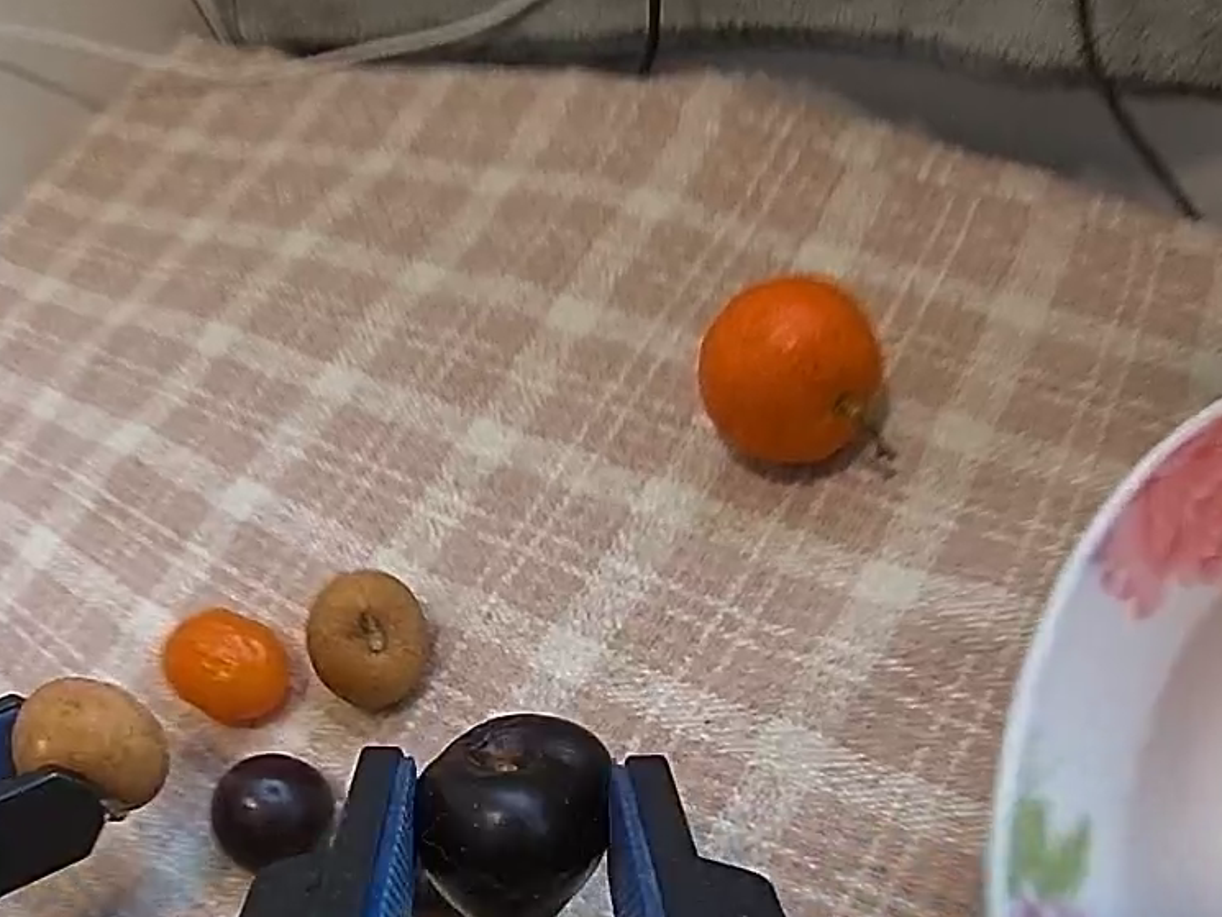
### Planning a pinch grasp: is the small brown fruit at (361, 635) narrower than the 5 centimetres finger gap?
yes

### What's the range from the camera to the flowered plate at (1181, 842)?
That's 13.2 centimetres.

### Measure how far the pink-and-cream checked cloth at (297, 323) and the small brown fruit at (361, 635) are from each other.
11.2 centimetres or so.

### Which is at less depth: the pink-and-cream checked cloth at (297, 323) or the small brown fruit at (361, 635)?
The small brown fruit, I think.

